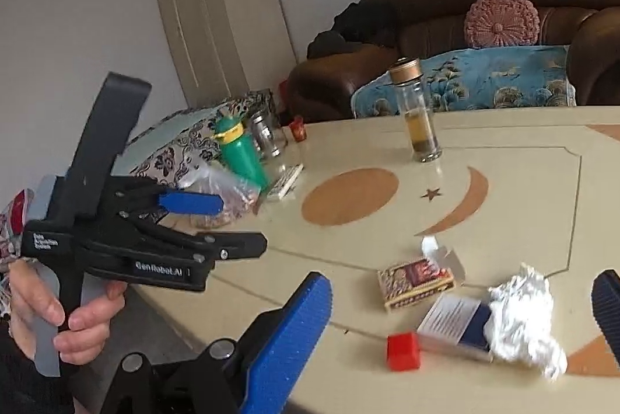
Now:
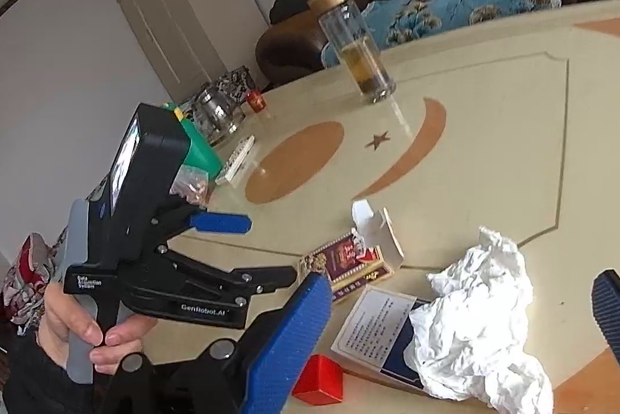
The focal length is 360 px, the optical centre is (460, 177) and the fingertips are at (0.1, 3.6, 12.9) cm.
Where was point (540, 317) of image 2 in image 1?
[558, 318]
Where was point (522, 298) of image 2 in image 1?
[547, 306]
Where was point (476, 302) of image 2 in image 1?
[523, 303]
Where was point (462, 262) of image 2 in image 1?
[510, 283]
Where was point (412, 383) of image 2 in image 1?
[480, 349]
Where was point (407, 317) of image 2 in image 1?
[476, 312]
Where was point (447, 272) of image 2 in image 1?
[500, 288]
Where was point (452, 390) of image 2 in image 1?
[507, 353]
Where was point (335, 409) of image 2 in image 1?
[414, 373]
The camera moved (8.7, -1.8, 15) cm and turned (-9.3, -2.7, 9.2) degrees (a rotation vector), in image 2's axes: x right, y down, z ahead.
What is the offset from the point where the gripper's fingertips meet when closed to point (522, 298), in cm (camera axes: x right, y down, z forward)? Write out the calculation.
Match in image 1: (547, 306)
Lens distortion: too large to triangulate
Estimated depth ~ 22.2 cm
Right of the camera ~ 4.0 cm
Down from the camera ~ 7.9 cm
Offset = (right, down, depth) - fingertips = (4.0, 7.9, 22.2) - (0.1, 3.6, 12.9) = (3.9, 4.3, 9.3) cm
Is that point where the fingertips would close? no
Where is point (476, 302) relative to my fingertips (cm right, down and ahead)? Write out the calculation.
Match in image 1: (523, 303)
Lens distortion: too large to triangulate
Estimated depth ~ 20.8 cm
Right of the camera ~ 1.0 cm
Down from the camera ~ 7.5 cm
Offset = (right, down, depth) - fingertips = (1.0, 7.5, 20.8) - (0.1, 3.6, 12.9) = (0.9, 3.9, 7.9) cm
Is that point where the fingertips would close? no
